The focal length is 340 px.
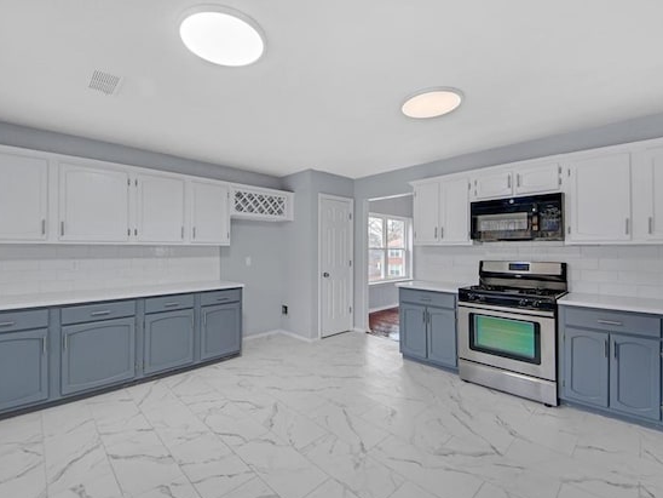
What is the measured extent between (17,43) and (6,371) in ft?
7.37

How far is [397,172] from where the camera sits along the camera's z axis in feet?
15.4

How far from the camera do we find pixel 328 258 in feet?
15.8

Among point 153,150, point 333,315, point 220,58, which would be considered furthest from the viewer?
point 333,315

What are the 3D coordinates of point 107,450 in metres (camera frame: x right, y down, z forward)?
(-1.44, 1.29, 2.11)

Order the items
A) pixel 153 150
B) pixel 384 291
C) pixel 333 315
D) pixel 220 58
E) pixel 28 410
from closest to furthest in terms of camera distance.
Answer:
pixel 220 58
pixel 28 410
pixel 153 150
pixel 333 315
pixel 384 291

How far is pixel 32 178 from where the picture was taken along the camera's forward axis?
2753 millimetres

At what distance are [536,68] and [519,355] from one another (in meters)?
2.27

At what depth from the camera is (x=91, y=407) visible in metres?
2.66

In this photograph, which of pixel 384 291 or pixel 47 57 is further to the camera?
pixel 384 291

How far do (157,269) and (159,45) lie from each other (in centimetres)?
262

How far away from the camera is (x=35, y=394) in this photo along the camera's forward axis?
8.30 ft

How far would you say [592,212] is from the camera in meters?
2.99

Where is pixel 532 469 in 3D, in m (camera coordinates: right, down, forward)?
(1.18, 1.29, 2.05)

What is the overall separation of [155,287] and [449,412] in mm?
3050

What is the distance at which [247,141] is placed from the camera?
11.2 feet

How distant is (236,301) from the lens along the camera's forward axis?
3.85 meters

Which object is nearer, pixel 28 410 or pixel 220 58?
pixel 220 58

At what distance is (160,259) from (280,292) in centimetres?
179

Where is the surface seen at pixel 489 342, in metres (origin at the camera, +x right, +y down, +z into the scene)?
(1.47, 0.87, 3.24)

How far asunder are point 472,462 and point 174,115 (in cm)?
332

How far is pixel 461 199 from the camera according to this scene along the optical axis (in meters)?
3.74

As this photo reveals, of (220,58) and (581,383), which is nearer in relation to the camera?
(220,58)
